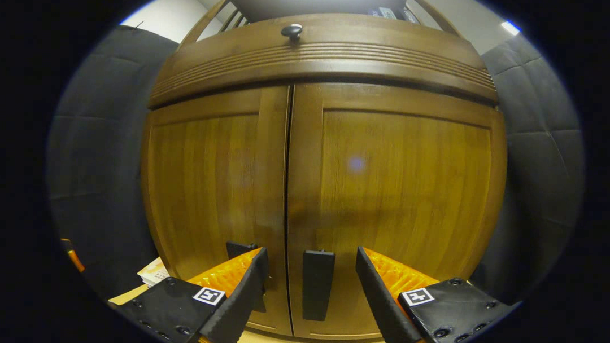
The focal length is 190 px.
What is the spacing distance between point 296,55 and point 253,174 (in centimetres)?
15.9

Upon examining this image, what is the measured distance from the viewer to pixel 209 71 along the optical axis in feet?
0.624

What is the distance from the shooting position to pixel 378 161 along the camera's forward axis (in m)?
0.157

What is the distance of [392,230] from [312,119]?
0.148m

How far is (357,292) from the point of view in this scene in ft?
0.558

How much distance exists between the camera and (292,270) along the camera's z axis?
7.18 inches

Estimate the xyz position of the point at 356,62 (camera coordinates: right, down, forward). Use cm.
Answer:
(5.2, -13.2, 15.3)

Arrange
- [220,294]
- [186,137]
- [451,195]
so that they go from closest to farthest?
[220,294], [451,195], [186,137]

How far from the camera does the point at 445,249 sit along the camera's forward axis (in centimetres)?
14.3

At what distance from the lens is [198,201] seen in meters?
0.200

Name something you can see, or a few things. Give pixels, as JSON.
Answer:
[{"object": "black knob", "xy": [292, 30]}]

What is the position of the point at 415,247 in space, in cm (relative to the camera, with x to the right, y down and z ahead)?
(11.9, 9.3, 15.2)

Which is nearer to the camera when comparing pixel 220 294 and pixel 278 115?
pixel 220 294

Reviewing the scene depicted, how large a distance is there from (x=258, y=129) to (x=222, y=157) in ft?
0.185

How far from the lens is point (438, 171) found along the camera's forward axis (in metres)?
0.144

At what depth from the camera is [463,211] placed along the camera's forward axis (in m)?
0.138

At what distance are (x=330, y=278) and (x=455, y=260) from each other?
0.163 m
